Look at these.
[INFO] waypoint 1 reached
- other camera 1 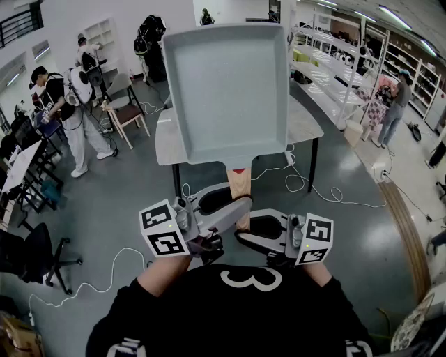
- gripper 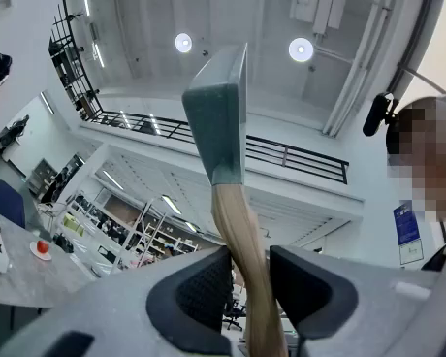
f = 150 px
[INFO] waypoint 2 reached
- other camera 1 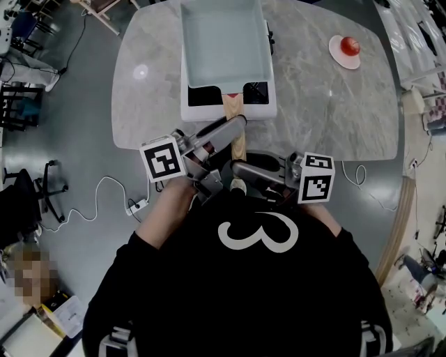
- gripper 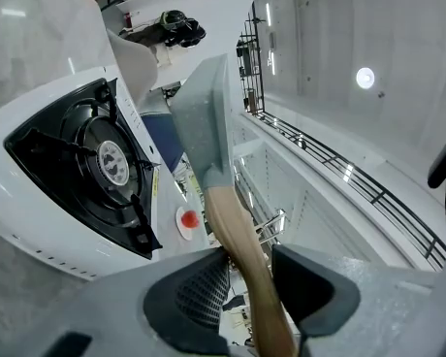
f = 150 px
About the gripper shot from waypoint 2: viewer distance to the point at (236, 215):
0.10 m
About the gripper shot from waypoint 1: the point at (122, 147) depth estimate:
2.77 m
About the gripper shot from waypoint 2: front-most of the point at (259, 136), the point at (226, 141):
The point at (226, 141)
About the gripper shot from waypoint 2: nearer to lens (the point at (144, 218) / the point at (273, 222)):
The point at (144, 218)
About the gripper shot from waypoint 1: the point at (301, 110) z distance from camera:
3.56 m
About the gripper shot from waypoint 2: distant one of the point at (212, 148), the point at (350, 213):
The point at (350, 213)
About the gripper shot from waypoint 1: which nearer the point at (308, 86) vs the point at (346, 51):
The point at (346, 51)
